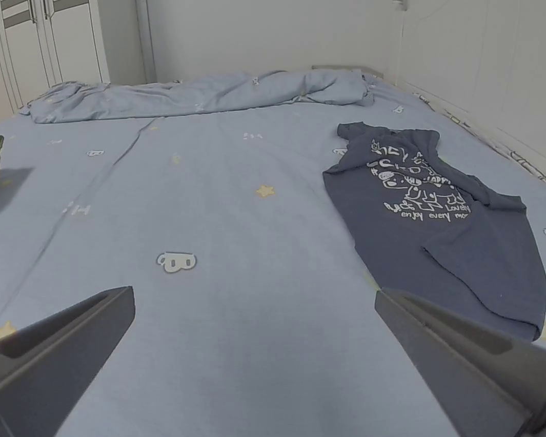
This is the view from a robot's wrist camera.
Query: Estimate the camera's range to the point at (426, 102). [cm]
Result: Looks like 88.6 cm.
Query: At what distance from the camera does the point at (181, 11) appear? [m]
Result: Close to 1.350 m.
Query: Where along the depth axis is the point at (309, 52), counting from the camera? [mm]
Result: Around 1601 mm.
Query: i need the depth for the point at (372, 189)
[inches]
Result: About 18.0 in.
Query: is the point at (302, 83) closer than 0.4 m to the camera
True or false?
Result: False
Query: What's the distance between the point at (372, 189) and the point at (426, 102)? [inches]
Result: Looks like 27.9 in.
